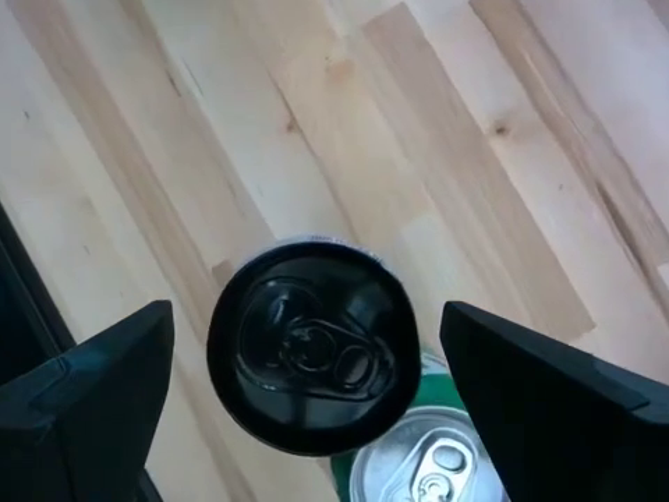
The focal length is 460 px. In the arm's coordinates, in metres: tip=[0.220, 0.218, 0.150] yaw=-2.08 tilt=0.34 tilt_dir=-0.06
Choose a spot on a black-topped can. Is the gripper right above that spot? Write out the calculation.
Black-topped can: at (314, 346)
Where the gripper would land: (323, 318)
Error right in the image ≈ -0.003 m
Error up in the image ≈ -0.007 m
Image right, in the arm's axes = (cos(yaw), sin(yaw)) = (cos(-2.08), sin(-2.08)) = (-0.487, -0.873)
Image up, in the arm's axes = (-sin(yaw), cos(yaw)) = (0.873, -0.487)
Move = error right × image right + error up × image up = -0.003 × (-0.487, -0.873) + (-0.007) × (0.873, -0.487) = (-0.005, 0.006) m
New position = tip + move = (0.220, 0.218) + (-0.005, 0.006) = (0.215, 0.224) m
Distance to move = √((-0.005)² + 0.006²) = 0.008 m
Lined up (within 0.02 m)? 0.008 < 0.02, so yes
